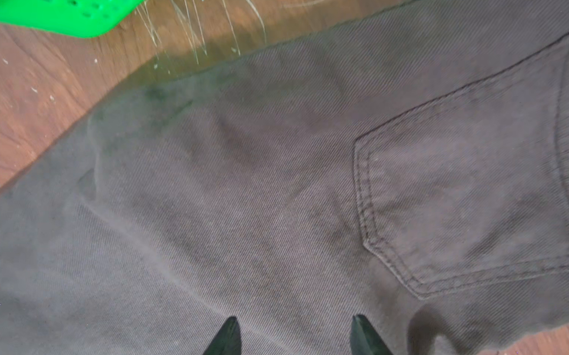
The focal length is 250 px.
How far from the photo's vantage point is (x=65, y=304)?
0.20 meters

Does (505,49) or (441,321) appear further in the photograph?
(441,321)

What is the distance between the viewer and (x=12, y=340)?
0.21 m

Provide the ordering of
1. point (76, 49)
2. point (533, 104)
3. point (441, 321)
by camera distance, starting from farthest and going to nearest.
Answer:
point (76, 49) > point (441, 321) > point (533, 104)

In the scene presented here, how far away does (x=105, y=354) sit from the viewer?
0.20 metres

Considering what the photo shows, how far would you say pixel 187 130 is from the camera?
0.564 feet

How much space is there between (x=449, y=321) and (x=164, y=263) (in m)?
0.20

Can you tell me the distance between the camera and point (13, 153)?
199 millimetres

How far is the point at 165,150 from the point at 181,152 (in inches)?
0.44

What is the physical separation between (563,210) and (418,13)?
0.462ft

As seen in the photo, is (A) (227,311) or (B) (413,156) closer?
(B) (413,156)

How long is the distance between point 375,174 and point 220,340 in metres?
0.12

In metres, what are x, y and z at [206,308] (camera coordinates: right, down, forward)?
(-0.057, 0.091, 0.185)

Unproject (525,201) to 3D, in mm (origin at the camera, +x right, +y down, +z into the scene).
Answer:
(148, 14, 142)

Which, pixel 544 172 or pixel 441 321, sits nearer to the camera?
pixel 544 172

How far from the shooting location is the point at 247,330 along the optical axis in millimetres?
179

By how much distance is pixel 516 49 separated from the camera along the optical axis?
13.9cm

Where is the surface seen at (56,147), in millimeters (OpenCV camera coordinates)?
(-163, -19, 193)

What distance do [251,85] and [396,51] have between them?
0.298ft

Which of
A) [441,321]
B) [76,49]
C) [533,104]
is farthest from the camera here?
[76,49]

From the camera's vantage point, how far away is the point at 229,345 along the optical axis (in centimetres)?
7.9

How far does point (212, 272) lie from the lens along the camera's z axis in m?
0.17

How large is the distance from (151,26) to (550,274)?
0.972ft
